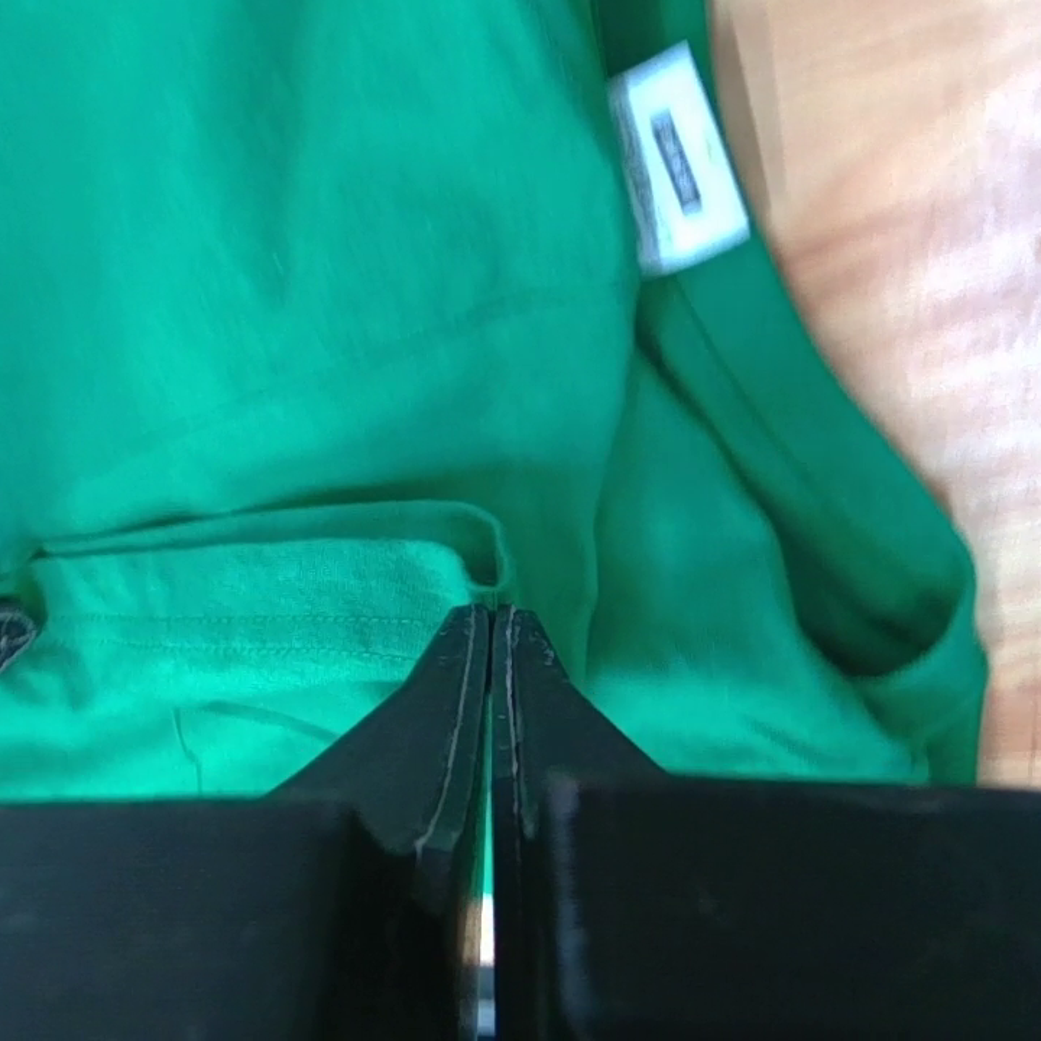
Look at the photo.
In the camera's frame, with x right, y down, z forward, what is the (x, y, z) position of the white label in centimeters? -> [3.2, -5.9, 15.5]
